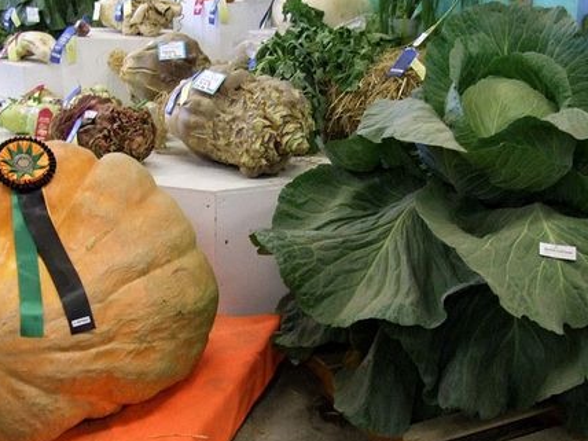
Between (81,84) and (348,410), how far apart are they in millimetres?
2408

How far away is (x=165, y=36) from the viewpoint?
338 centimetres

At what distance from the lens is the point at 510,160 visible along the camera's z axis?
6.20 feet

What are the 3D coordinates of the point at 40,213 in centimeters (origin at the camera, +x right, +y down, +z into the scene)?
(-59, -2, 193)

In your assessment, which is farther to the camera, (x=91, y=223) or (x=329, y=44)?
(x=329, y=44)

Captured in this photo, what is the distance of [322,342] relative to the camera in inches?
92.0

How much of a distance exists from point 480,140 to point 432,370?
0.57 metres

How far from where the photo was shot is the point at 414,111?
2.02m

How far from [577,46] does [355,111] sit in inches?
36.3

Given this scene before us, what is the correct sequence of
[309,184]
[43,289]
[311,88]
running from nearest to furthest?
[43,289] < [309,184] < [311,88]

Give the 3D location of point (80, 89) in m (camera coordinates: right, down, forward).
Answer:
(-0.78, -0.48, 3.04)

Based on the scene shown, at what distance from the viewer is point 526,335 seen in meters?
1.95

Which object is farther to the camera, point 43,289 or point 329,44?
point 329,44

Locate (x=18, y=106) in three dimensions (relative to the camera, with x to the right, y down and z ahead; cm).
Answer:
(-105, -43, 317)

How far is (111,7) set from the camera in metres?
4.29

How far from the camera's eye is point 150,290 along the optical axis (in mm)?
1954

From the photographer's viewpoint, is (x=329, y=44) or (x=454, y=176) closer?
(x=454, y=176)

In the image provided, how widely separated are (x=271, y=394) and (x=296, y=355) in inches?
6.1

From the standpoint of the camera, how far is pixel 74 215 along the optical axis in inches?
77.9

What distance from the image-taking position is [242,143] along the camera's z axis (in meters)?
2.57

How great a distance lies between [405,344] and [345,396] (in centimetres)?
22

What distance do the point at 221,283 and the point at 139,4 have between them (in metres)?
1.97

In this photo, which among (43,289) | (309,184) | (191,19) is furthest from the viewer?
(191,19)
